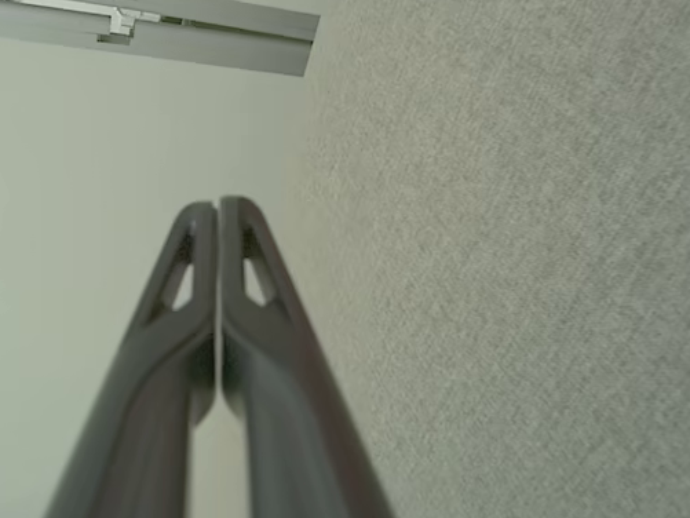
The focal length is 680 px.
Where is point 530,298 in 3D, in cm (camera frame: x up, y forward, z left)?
(-1.1, 22.1, -5.3)

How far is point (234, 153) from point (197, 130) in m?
0.06

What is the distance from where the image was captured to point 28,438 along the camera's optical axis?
1.05m

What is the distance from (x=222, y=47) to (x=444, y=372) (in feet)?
1.88

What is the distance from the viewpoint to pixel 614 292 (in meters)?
0.20

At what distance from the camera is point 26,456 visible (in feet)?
3.52

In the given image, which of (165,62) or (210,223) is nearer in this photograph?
(210,223)

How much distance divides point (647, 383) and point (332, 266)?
18.5 cm

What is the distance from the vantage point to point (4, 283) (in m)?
0.85

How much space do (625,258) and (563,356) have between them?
0.03 meters

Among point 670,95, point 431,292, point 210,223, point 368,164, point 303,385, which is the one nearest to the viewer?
point 303,385

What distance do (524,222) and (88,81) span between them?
617 millimetres

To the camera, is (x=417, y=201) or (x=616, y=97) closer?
(x=616, y=97)

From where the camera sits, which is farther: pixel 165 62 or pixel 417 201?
pixel 165 62

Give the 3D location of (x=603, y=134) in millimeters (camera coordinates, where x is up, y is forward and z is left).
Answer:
(34, 199, -68)

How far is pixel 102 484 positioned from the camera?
6.2cm

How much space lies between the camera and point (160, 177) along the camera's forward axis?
0.81m

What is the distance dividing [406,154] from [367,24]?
9.3 centimetres

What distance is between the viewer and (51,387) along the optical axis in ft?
3.24

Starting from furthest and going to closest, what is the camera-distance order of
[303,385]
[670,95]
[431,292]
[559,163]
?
[431,292]
[559,163]
[670,95]
[303,385]

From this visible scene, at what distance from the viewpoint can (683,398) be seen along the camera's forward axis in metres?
0.18

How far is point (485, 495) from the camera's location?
0.24 m

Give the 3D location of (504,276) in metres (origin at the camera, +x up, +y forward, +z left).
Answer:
(-0.005, 0.231, -0.048)
